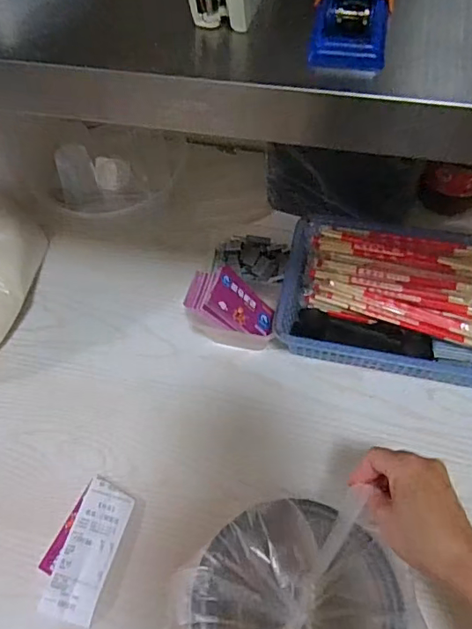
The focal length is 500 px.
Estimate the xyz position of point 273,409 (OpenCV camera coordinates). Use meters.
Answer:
(0.044, 0.111, 0.583)

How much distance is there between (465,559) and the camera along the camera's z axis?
0.332m

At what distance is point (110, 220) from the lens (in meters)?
0.721

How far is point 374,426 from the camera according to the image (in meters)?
0.561

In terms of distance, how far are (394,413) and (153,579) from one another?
309 millimetres

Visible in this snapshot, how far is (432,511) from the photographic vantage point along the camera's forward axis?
362mm

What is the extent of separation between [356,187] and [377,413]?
30.4 cm

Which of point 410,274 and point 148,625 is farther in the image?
point 410,274

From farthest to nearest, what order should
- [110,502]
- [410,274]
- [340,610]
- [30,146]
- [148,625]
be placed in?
1. [30,146]
2. [410,274]
3. [110,502]
4. [148,625]
5. [340,610]

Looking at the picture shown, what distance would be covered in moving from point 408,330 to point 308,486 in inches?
8.47

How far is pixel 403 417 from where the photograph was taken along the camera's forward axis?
564mm

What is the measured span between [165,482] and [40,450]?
15.4 cm

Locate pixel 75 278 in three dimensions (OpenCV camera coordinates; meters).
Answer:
(-0.222, -0.050, 0.687)

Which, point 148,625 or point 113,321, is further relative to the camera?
point 113,321

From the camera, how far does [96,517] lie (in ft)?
1.728

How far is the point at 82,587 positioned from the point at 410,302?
1.539 ft

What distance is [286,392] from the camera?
0.592 m

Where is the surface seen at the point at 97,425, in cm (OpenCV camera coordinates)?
(-16.3, 13.0, 58.5)

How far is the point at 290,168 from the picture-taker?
2.196ft

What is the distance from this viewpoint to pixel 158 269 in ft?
2.247

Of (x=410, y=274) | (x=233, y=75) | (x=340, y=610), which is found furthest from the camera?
(x=410, y=274)

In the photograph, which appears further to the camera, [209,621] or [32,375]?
[32,375]

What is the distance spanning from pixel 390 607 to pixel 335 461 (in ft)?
0.555
